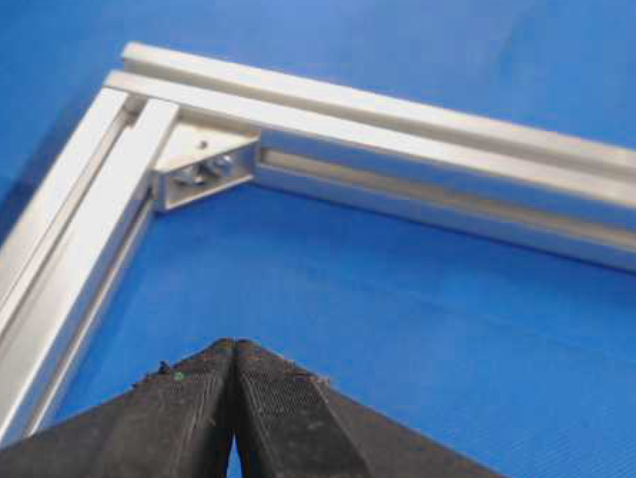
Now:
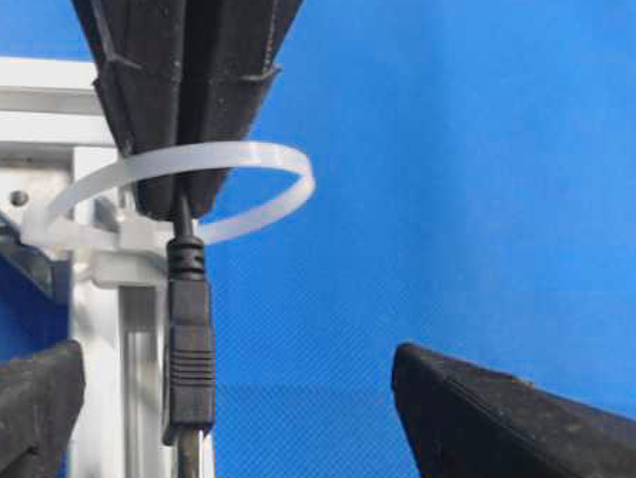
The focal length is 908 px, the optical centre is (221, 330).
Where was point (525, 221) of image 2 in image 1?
out of view
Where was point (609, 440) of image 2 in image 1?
on the gripper
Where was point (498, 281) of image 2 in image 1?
out of view
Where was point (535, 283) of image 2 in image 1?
out of view
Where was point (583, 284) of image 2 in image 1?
out of view
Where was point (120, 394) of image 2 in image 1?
out of view
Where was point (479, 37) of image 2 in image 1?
out of view
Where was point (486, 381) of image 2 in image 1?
on the gripper
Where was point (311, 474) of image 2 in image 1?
out of view
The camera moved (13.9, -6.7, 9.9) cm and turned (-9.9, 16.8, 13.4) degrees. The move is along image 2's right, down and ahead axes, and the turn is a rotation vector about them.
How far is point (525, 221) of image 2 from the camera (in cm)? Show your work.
Same point in image 1: out of view, so can't triangulate
Depth ≈ 26.7 cm
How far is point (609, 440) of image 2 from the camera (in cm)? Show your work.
Same point in image 1: it moves with the camera, so can't triangulate
Depth ≈ 9.9 cm
